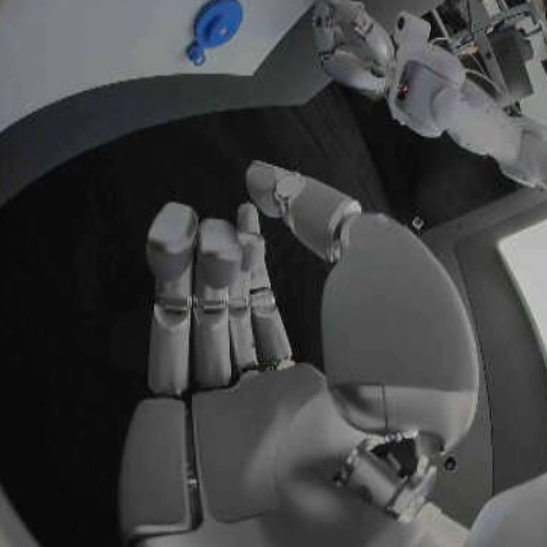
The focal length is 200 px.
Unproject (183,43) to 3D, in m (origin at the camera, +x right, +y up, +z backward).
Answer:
(-0.112, 0.208, -0.162)

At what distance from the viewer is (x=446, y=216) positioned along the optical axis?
279.4cm

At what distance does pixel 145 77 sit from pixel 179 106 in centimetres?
10.4

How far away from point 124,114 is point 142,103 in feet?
0.09

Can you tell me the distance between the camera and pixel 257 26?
20.0cm

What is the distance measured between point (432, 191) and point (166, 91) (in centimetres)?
387.9

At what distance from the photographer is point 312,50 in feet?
1.13

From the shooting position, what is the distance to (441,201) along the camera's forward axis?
2.68 meters

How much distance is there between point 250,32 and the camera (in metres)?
0.20

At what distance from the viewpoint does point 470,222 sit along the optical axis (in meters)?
2.43

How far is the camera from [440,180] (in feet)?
8.11

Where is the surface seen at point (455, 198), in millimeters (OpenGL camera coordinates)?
(3094, 963, -2473)

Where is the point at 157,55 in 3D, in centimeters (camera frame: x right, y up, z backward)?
(-13.8, 18.9, -15.4)

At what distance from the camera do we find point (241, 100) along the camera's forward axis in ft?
1.31

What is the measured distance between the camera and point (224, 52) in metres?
0.22

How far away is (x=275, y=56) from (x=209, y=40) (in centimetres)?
20.3

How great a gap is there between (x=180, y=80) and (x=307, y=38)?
26.2 cm
